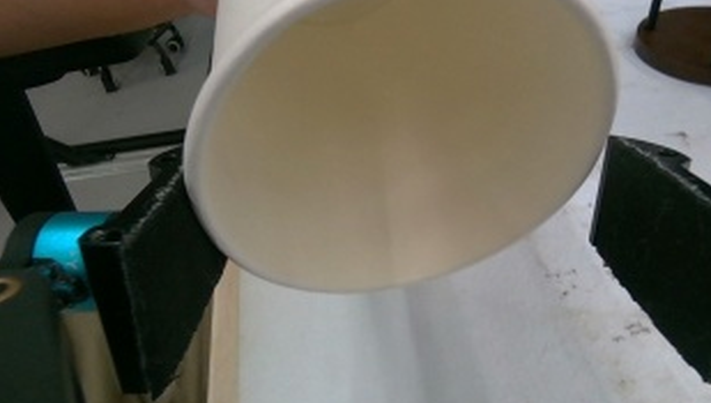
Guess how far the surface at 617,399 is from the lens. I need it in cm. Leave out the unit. 18.0
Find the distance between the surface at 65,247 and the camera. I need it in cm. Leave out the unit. 8.2
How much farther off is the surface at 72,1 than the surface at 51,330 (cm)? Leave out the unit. 25.1
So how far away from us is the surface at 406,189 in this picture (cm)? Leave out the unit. 12.6
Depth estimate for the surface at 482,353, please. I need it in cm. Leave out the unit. 20.1
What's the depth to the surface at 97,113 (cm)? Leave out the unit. 180.9
